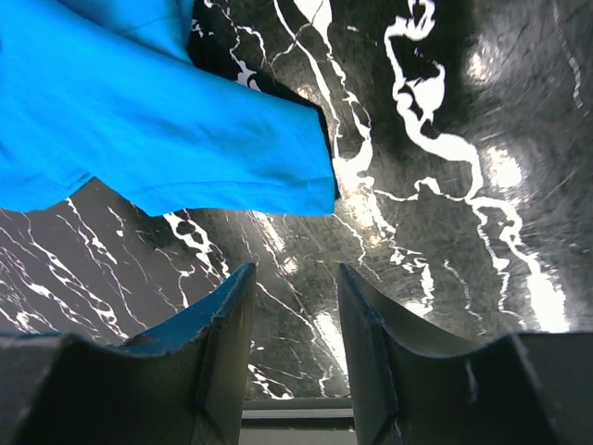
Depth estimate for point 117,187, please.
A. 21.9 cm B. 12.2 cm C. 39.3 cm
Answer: A
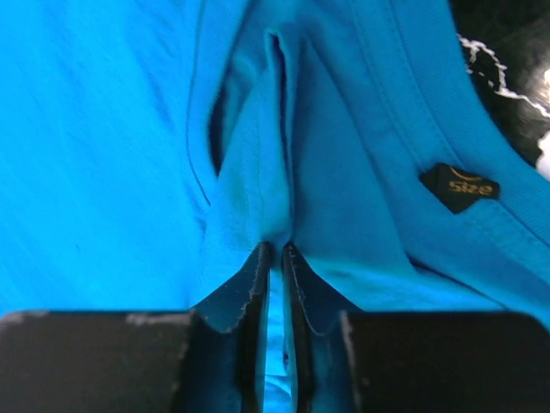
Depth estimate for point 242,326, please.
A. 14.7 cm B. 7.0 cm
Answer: B
